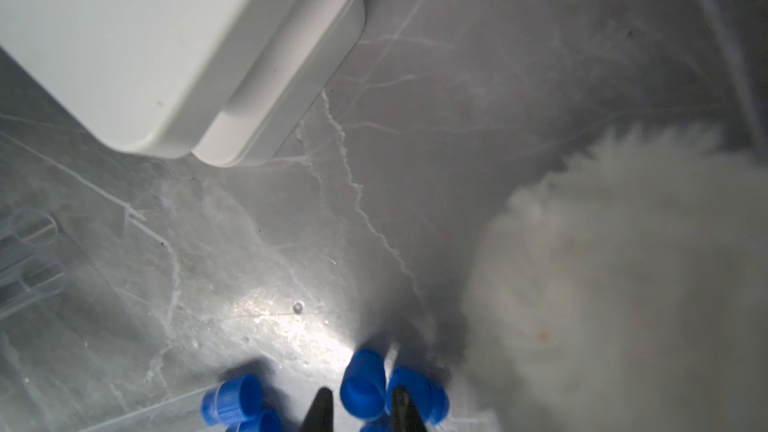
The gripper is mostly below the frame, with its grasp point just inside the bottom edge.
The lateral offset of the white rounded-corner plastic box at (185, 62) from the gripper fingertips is 31 millimetres to the left.
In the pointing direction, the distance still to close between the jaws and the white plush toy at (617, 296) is 18 millimetres.
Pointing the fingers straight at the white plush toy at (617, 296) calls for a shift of 86 millimetres to the right and 26 millimetres up.
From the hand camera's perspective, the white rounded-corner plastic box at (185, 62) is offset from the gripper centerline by 89 millimetres up.
